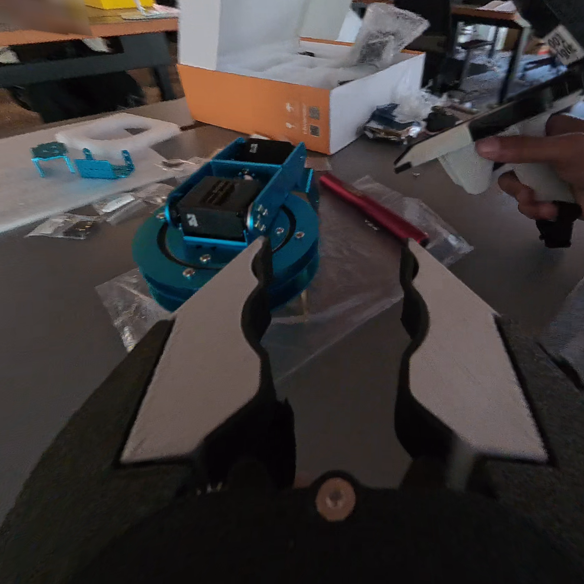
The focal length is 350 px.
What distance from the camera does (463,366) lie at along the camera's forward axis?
0.243ft

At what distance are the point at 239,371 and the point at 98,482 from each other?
0.029 m

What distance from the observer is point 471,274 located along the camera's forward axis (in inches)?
11.57

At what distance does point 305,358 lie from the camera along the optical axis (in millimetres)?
251

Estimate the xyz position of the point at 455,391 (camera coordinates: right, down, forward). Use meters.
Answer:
(0.035, 0.020, 0.069)

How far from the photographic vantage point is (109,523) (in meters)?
0.059

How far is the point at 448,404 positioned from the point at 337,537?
0.107 feet

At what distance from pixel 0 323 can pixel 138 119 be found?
0.409 m

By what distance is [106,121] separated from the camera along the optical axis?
57.7 centimetres

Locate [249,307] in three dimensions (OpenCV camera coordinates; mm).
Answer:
(-10, 4, 100)

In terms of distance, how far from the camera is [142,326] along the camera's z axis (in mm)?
288

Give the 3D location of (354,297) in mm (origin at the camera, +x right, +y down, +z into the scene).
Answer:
(56, 3, 288)

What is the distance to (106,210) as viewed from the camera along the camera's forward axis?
1.329 feet

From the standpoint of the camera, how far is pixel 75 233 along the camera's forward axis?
1.255 feet

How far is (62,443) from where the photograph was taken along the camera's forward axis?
0.233ft
